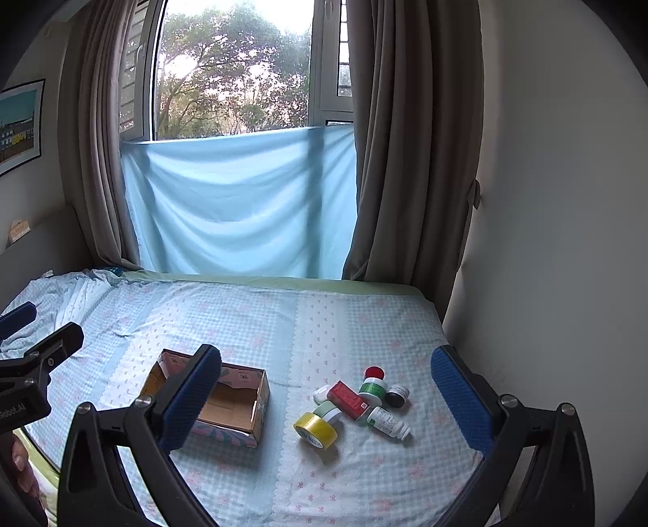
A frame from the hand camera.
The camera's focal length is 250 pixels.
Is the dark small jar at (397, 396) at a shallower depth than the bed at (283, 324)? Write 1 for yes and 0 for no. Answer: 1
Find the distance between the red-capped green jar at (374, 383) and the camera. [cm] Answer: 57.4 cm
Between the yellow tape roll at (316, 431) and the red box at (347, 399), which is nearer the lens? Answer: The yellow tape roll
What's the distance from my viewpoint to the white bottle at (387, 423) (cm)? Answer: 49.7 cm
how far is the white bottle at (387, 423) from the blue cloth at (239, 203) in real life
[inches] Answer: 42.3 in
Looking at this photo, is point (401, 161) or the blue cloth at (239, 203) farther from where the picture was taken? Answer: The blue cloth at (239, 203)
